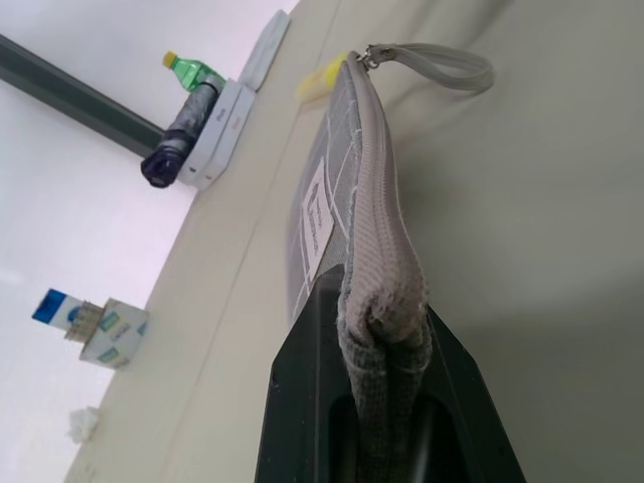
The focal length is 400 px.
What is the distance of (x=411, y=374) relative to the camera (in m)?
0.060

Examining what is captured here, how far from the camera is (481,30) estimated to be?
0.624 ft

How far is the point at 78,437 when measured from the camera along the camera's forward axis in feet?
1.722

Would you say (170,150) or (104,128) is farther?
(104,128)

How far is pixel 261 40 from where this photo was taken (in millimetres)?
717

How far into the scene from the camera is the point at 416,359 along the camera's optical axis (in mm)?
60

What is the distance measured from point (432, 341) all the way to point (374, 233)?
0.021 metres

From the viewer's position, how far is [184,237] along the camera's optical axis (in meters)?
0.616

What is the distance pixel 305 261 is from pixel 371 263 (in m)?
0.092

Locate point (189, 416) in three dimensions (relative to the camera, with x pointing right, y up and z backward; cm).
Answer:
(-9.7, -12.7, -29.1)

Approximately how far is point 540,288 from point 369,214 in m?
0.065

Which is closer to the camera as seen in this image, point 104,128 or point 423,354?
point 423,354

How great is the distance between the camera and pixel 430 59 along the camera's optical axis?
17.3cm

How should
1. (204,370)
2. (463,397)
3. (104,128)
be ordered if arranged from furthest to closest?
(104,128), (204,370), (463,397)

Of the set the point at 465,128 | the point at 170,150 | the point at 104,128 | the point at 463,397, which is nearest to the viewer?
the point at 463,397

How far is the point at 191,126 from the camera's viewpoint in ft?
1.892

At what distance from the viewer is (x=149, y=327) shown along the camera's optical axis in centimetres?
54.4

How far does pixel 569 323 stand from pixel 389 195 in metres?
0.061

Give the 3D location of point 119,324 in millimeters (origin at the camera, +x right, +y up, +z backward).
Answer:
(-269, -107, -524)

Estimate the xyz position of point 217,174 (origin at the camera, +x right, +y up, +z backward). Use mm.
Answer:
(-158, 106, -604)

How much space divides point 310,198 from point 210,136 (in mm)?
470

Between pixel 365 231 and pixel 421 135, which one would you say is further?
pixel 421 135

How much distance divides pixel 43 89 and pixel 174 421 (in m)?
0.753
